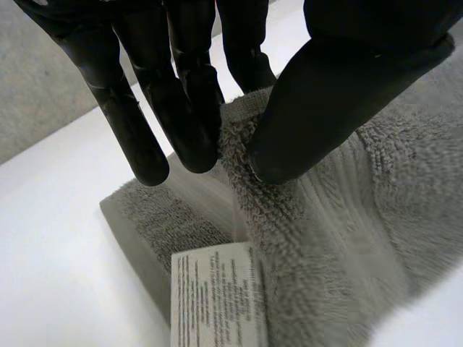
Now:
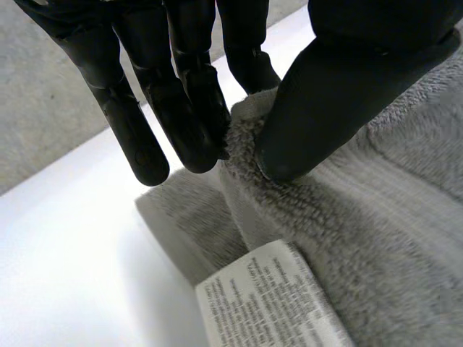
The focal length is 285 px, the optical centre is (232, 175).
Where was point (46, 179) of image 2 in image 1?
[43, 151]
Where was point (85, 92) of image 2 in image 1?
[78, 70]
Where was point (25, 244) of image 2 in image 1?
[31, 207]
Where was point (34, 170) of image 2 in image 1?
[30, 143]
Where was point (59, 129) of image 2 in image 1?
[54, 104]
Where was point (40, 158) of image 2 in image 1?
[36, 132]
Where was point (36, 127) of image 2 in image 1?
[32, 102]
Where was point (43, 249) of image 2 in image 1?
[48, 210]
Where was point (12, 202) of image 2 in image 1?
[12, 171]
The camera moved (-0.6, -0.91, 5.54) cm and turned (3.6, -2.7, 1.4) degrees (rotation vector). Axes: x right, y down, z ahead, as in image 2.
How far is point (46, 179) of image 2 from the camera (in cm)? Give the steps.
Same point in image 1: (43, 151)
Lens distortion: small
With the camera's turn undone = (43, 151) rotated by (-3.6, 2.7, -1.4) degrees = (62, 174)
Disparity in x = 62 − 46 = 16 px
Pixels from centre = 62 − 232 = -170 px
Depth = (focal length × move right − pixels from centre × move ahead) / disparity = (285 × (-0.6) − (-170) × 5.54) / 16 = (-171 − (-941.8)) / 16 = 770.8 / 16 = 48.2 cm
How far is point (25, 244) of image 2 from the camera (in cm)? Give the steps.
Same point in image 1: (31, 207)
Lens distortion: small
With the camera's turn undone = (31, 207) rotated by (-3.6, 2.7, -1.4) degrees = (50, 229)
Disparity in x = 50 − 25 = 25 px
Pixels from centre = 50 − 232 = -182 px
Depth = (focal length × move right − pixels from centre × move ahead) / disparity = (285 × (-0.6) − (-182) × 5.54) / 25 = (-171 − (-1008.28)) / 25 = 837.28 / 25 = 33.5 cm
